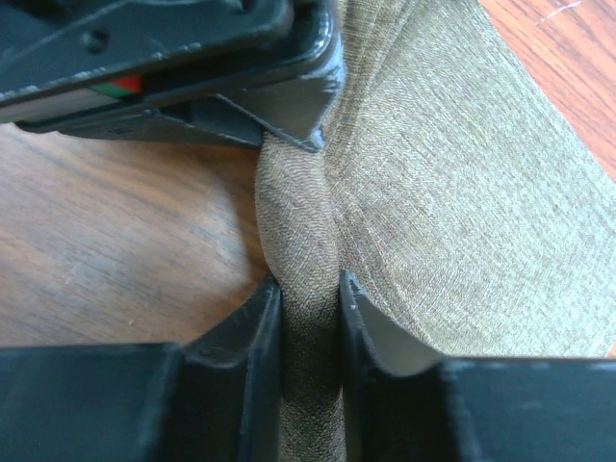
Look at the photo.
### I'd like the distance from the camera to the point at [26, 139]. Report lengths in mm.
It's about 131 mm away.

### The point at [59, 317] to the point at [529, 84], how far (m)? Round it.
I'd say 0.24 m.

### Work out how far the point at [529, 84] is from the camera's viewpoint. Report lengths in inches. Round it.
Roughly 8 in from the viewpoint.

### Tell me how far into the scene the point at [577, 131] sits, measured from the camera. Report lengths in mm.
It's about 210 mm away.

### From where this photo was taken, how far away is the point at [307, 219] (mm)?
Around 135 mm.

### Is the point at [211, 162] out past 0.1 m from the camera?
Yes.

